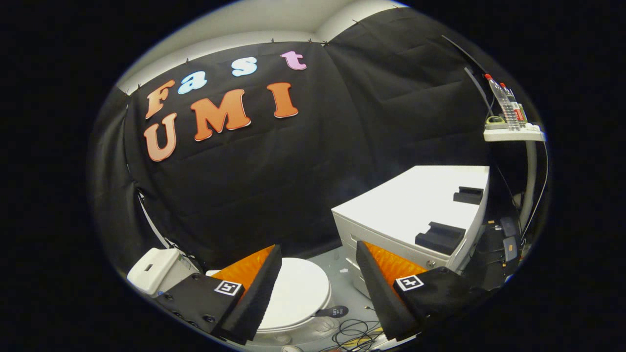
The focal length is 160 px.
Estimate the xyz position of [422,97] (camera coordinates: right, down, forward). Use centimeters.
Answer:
(62.2, -58.0, 66.1)

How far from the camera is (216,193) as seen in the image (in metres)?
0.91

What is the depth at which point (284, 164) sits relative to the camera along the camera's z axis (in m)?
1.05

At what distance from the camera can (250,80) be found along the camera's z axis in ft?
2.83

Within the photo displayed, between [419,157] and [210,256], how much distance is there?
1.79m

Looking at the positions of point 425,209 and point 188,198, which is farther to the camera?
point 188,198

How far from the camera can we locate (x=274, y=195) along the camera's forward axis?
1060 mm

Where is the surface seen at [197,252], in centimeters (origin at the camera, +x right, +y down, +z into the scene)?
(-101.8, 68.0, 93.8)

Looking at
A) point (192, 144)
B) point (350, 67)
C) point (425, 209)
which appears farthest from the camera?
point (350, 67)

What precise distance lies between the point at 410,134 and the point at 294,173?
0.83 m

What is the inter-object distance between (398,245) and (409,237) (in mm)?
31

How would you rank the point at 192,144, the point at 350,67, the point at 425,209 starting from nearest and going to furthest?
the point at 425,209 < the point at 192,144 < the point at 350,67

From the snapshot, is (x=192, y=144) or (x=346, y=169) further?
(x=346, y=169)

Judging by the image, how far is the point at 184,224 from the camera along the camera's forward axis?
2.851 ft

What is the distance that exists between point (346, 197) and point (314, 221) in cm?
34.1

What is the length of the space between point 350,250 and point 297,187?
2.260ft

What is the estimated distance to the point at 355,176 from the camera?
4.089 ft

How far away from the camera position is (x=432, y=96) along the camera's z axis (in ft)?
1.99

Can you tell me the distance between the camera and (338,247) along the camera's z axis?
1307 mm

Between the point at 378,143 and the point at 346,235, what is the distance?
87.0 cm

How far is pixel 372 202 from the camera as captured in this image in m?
0.47

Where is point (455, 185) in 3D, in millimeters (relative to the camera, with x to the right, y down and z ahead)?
(425, 9, 358)

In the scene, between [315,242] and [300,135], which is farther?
[315,242]
